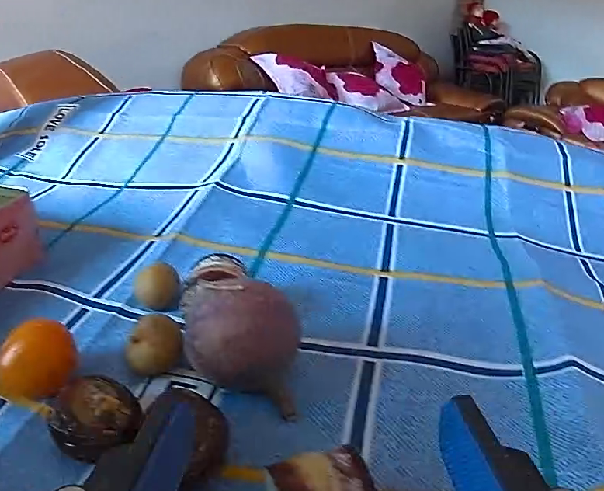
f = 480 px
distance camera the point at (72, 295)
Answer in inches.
10.0 in.
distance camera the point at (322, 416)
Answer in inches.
7.3 in.
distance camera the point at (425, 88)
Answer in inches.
121.4 in.
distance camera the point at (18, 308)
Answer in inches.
9.4 in.
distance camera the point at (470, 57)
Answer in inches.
141.2 in.
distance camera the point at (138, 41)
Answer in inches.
91.0 in.
